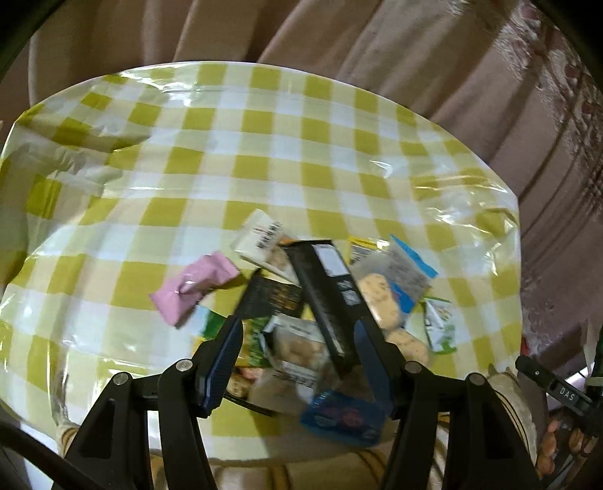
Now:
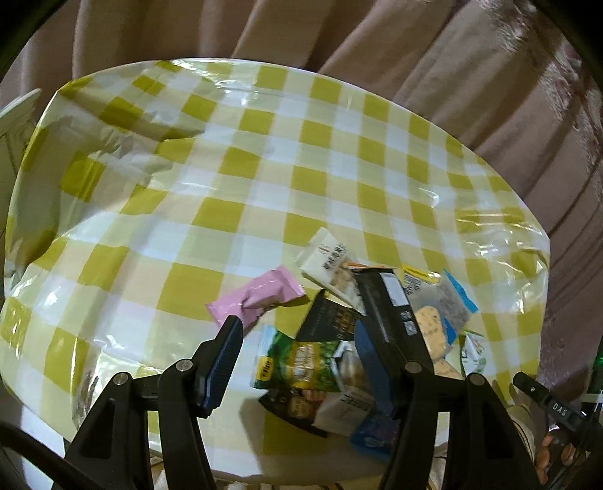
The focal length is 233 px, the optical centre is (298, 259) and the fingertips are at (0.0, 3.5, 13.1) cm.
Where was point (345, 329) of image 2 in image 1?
[282, 305]
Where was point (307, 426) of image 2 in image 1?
[249, 404]
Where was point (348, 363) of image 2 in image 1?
[279, 338]
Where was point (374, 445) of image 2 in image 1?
[325, 424]
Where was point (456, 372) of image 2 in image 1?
[420, 343]
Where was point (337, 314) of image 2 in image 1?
[273, 291]
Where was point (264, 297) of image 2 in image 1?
[198, 282]
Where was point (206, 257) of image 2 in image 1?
[151, 252]
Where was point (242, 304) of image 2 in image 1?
[179, 290]
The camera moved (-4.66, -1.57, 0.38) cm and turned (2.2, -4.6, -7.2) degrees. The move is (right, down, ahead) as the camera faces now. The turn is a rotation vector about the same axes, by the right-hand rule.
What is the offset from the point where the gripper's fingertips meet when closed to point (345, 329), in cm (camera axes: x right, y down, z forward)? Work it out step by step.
Same point in image 1: (282, 305)
Lens distortion: small
With the camera's turn undone = (282, 305) rotated by (-2.2, 4.6, 7.2) degrees = (294, 313)
Parallax in x = 294 - 345 = -51 px
Pixels from centre = 294 - 298 = -4 px
Depth = (focal length × move right - pixels from centre × move ahead) / parallax = (233 × (-4.66) - (-4) × 0.38) / (-51) = (-1085.78 - (-1.52)) / (-51) = -1084.26 / (-51) = 21.3 cm
Right of the camera ≈ 4.6 cm
Down from the camera ≈ 6.8 cm
From the fingertips = (right, down, depth) - fingertips = (4.6, 6.8, 21.3) - (0.0, 3.5, 13.1) = (4.6, 3.3, 8.2) cm
Between the fingers? no
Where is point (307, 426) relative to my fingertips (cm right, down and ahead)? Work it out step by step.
Same point in image 1: (249, 404)
Lens distortion: too large to triangulate
Depth ≈ 14.9 cm
Right of the camera ≈ 0.8 cm
Down from the camera ≈ 13.1 cm
From the fingertips = (right, down, depth) - fingertips = (0.8, 13.1, 14.9) - (0.0, 3.5, 13.1) = (0.8, 9.6, 1.8) cm
Between the fingers? no
